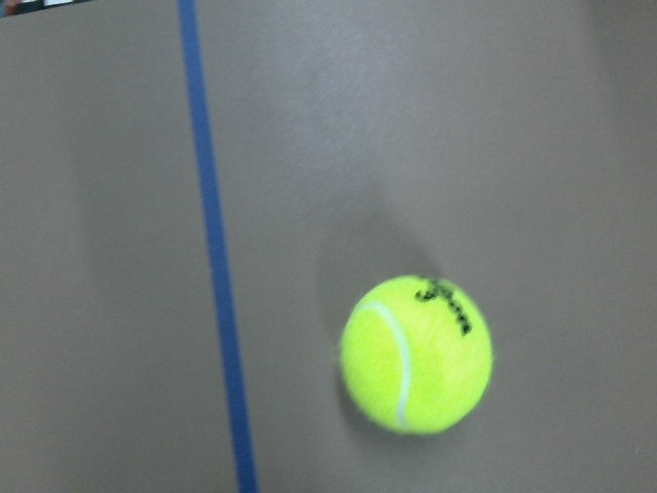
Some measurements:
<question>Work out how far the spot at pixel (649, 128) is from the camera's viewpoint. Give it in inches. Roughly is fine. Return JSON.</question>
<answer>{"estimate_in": 11}</answer>
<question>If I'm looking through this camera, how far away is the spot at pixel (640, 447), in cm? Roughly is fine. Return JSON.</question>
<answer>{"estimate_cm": 26}</answer>
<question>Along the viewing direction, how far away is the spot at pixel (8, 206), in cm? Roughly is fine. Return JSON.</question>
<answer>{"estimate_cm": 26}</answer>
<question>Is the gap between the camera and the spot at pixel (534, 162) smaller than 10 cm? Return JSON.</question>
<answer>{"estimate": false}</answer>
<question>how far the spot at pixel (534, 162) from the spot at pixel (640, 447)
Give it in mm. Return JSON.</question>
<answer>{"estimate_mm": 167}</answer>
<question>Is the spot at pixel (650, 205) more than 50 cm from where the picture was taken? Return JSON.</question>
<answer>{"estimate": false}</answer>
